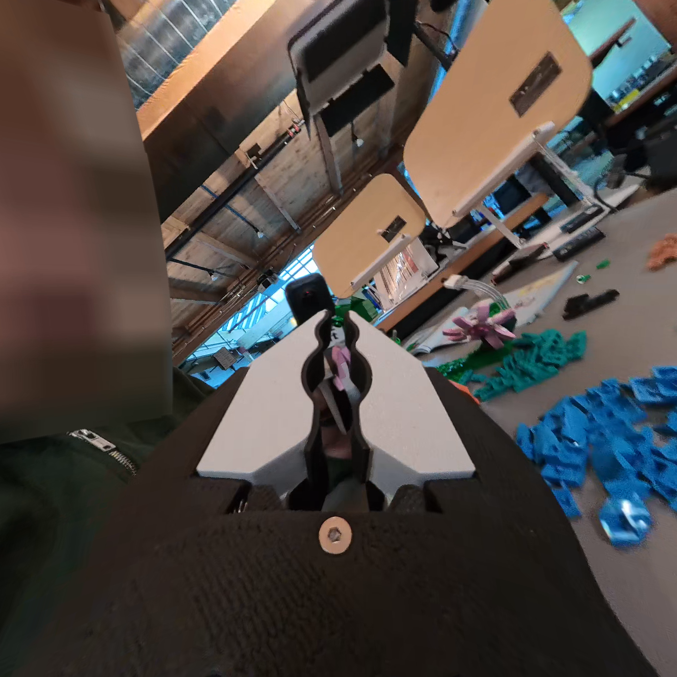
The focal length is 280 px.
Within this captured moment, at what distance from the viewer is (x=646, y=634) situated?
8.3 centimetres

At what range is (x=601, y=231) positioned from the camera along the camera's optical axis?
366 millimetres

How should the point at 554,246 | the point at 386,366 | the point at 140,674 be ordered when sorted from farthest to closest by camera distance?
the point at 554,246 → the point at 386,366 → the point at 140,674

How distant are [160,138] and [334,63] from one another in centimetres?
205.5

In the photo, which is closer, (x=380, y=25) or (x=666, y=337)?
(x=666, y=337)

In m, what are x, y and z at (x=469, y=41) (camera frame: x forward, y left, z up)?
(0.493, -0.227, 0.516)

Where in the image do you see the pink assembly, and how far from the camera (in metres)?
(341, 360), 0.150 metres

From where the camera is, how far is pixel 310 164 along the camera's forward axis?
4908 mm

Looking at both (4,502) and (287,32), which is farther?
(287,32)

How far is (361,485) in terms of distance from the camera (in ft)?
0.892

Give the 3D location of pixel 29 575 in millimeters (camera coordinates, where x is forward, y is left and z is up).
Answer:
(157, 171, -131)

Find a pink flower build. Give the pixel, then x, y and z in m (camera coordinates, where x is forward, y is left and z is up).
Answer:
[479,325], at (0.257, -0.128, 0.011)

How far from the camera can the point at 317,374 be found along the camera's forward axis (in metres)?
0.107

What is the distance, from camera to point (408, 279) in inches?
37.23

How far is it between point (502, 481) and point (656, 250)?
31.3 cm

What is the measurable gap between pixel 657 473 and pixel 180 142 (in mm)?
2806

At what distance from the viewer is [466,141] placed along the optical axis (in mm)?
560

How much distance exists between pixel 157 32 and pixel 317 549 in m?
2.423

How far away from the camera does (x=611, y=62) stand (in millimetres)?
3617
